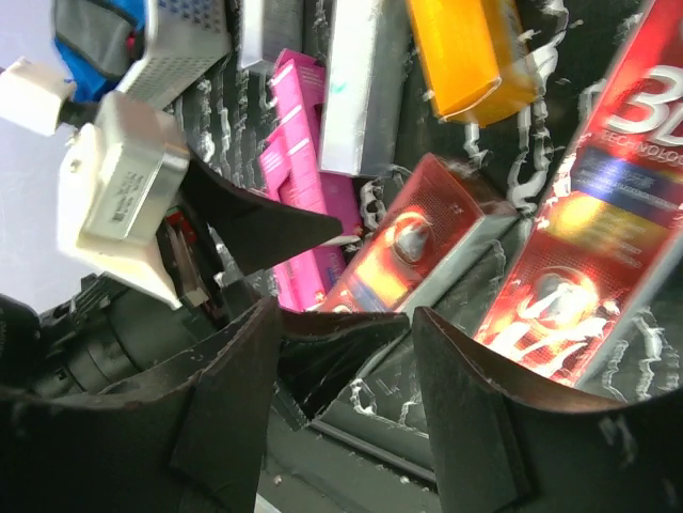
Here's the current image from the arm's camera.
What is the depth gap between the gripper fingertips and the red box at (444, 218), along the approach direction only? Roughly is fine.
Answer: 10 cm
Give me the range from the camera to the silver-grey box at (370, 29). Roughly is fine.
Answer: 28 cm
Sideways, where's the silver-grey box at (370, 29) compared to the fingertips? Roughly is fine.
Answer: right by 2 cm
